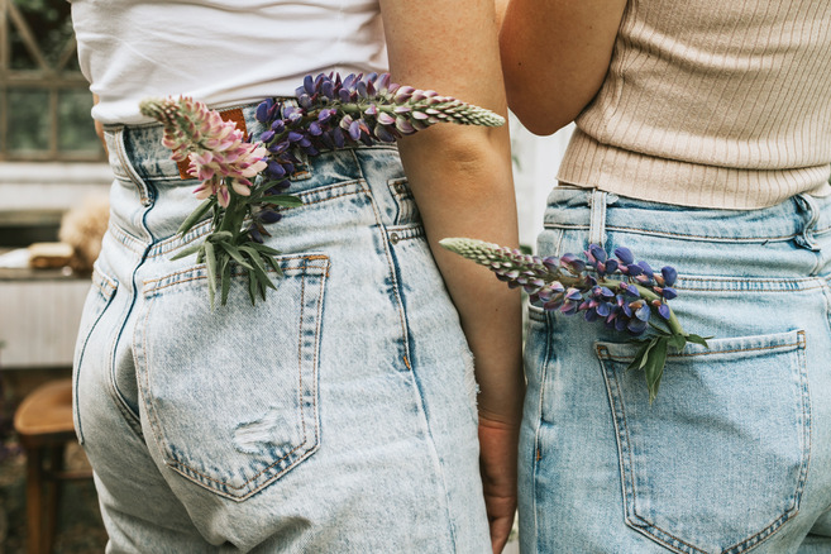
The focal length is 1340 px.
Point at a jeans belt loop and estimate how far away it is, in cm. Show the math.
Position in the image: (808, 223)
Endpoints: (807, 194), (808, 249)
Size in pixels = √((808 − 807)² + (249 − 194)²) = 55 px
Real size ≈ 5.0 cm
Distance from the camera = focal length × real size ÷ size in pixels = 1340 × 5.0 ÷ 55 = 121.8 cm
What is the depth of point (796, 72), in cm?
115.8
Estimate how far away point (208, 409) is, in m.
1.09
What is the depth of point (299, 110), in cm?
112.0
